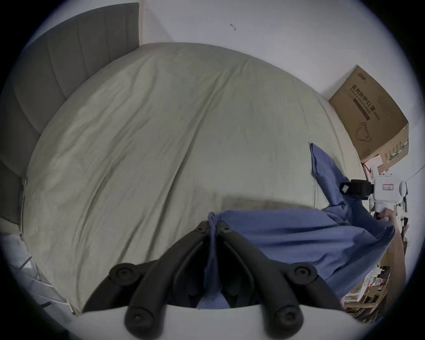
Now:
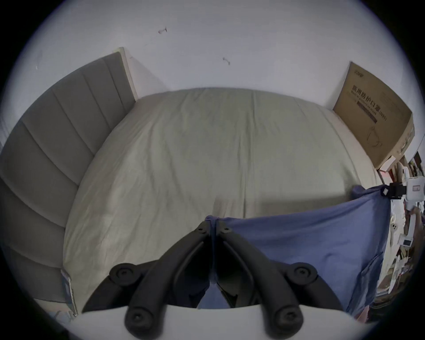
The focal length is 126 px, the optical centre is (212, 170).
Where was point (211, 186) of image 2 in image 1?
[184, 88]
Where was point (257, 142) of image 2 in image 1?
[240, 78]
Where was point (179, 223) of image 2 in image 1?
[143, 107]
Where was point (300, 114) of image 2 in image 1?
[291, 84]
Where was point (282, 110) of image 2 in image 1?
[274, 74]
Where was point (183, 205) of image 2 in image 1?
[153, 97]
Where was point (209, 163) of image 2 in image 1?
[189, 77]
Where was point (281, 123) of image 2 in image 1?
[268, 78]
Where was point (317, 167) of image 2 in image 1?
[297, 115]
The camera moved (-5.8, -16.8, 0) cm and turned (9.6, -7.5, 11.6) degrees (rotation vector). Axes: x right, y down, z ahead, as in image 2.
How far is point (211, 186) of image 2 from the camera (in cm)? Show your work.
In image 1: (184, 88)
Lens distortion: too large to triangulate
Estimated depth ≈ 28.3 cm
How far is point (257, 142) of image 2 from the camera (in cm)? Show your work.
In image 1: (240, 78)
Lens distortion: too large to triangulate
Estimated depth ≈ 36.2 cm
